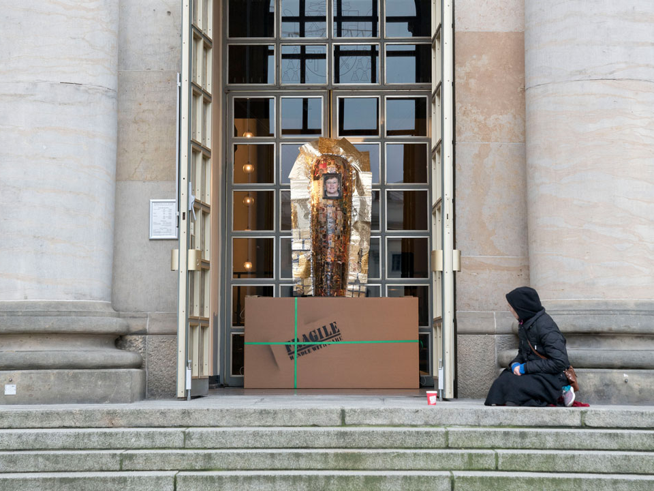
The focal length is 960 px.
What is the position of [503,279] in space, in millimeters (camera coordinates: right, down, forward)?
(1858, 356, 10183)

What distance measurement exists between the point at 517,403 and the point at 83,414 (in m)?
3.68

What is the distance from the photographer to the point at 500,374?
31.2ft

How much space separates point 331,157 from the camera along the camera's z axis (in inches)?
450

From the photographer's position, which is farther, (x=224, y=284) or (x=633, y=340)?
(x=224, y=284)

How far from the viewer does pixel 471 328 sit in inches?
396

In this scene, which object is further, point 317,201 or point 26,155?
point 317,201

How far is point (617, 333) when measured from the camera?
364 inches

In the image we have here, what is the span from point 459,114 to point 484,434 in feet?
13.2

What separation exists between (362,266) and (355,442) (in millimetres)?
4094

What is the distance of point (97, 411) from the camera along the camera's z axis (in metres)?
7.92

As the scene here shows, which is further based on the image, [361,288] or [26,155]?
[361,288]

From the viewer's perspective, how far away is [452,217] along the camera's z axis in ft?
30.2

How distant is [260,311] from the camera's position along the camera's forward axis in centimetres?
1076

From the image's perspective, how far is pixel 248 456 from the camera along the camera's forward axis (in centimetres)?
738

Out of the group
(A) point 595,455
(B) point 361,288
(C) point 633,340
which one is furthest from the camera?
(B) point 361,288

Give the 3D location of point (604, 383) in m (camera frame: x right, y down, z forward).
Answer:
(2.58, 1.28, 8.96)

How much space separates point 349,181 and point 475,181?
5.78ft

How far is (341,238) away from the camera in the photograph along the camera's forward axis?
11338 millimetres

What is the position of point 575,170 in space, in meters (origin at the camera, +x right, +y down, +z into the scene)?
(2.46, -0.75, 9.58)

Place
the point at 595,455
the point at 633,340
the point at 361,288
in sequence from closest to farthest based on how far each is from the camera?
the point at 595,455 < the point at 633,340 < the point at 361,288

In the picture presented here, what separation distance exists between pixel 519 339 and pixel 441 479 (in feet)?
8.89

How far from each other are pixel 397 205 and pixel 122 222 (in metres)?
3.55
